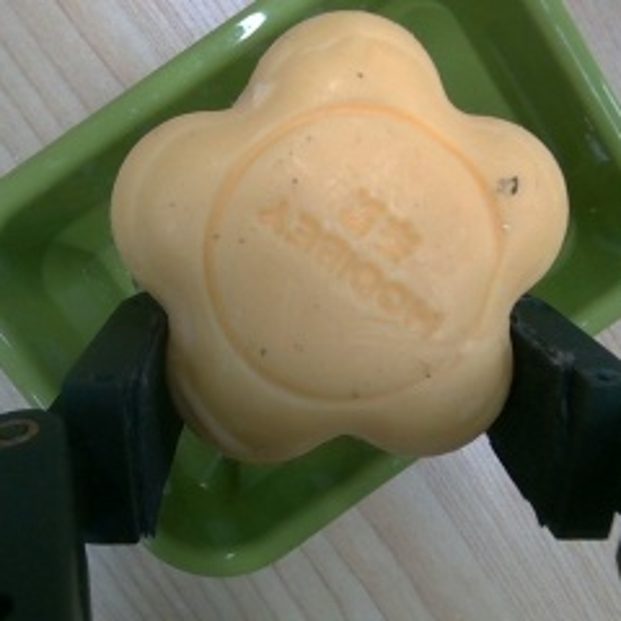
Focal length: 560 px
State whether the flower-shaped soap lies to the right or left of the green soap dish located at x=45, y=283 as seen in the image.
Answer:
right
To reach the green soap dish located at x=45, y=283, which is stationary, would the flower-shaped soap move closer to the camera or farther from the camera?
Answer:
farther
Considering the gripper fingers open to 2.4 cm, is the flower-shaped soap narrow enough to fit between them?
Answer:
no
